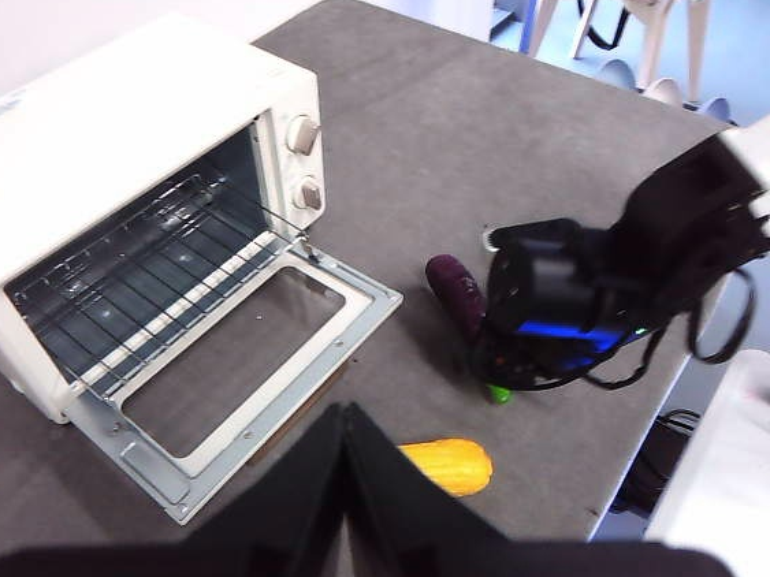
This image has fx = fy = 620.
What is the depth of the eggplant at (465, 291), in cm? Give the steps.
Actual span ≈ 3.9 cm
Opposite edges: (444, 306), (477, 284)
Apparent span = √((477 − 444)² + (306 − 284)²) = 40 px
Depth = focal length × actual span / apparent span = 620 × 3.9 / 40 = 60.5 cm
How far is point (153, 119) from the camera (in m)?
0.54
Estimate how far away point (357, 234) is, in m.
0.73
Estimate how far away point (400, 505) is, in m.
0.09
